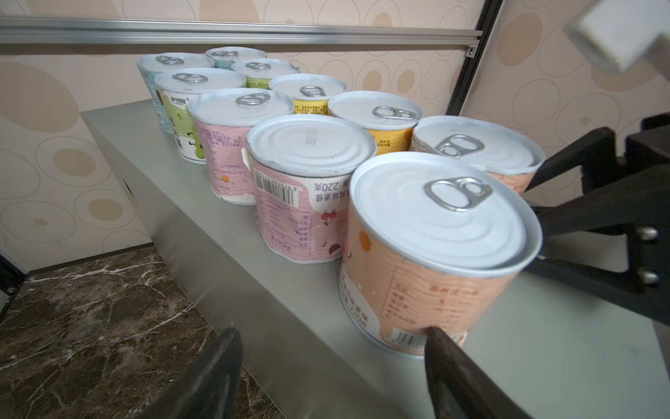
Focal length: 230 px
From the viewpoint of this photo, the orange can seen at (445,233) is 8.6 cm away.
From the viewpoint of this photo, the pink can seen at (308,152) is 12.5 cm away.
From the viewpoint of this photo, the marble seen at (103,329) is 44.0 cm away.
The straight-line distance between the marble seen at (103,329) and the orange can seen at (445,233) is 62.3 cm.
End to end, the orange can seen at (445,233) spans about 9.3 cm.
